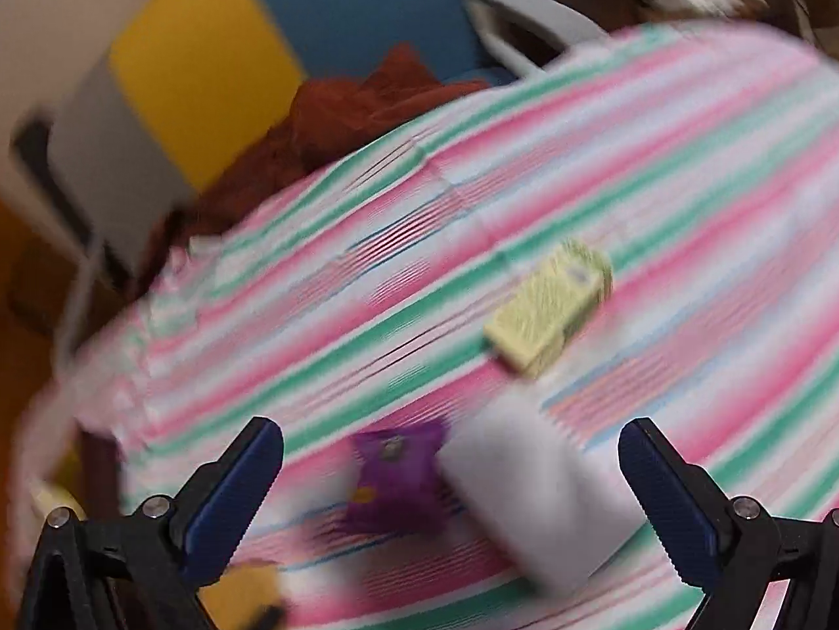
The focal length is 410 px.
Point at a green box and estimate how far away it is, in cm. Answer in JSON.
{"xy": [546, 316], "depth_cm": 19.5}
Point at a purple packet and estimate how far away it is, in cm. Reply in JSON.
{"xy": [396, 461], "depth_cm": 18.9}
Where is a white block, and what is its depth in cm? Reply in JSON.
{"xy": [536, 492], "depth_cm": 16.3}
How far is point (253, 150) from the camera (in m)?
0.745
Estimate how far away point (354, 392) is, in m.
0.248
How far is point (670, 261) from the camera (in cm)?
21.2
